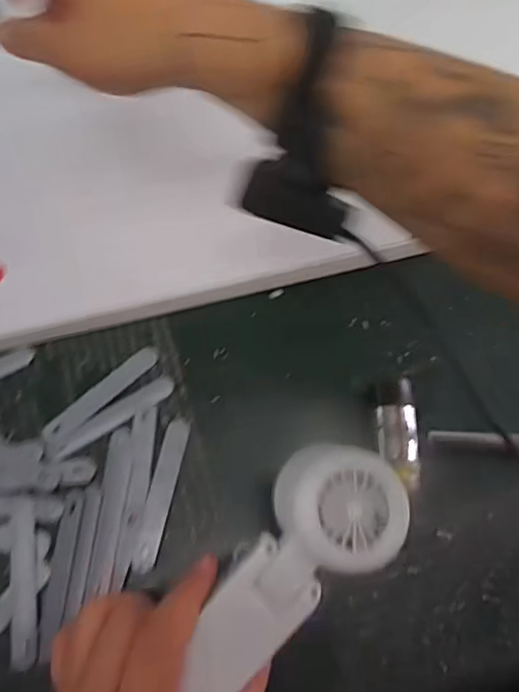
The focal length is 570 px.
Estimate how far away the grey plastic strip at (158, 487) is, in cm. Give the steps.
Edge pixels: (181, 418), (140, 573)
Physical size ≈ 10.5 cm
Apparent size = √((181 - 140)² + (573 - 418)²) = 160 px
Distance = focal length × physical size / apparent size = 570 × 10.5 / 160 = 37.4 cm
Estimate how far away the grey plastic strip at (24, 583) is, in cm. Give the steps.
Edge pixels: (24, 497), (24, 670)
Physical size ≈ 10.8 cm
Apparent size = 670 - 497 = 173 px
Distance = focal length × physical size / apparent size = 570 × 10.8 / 173 = 35.6 cm
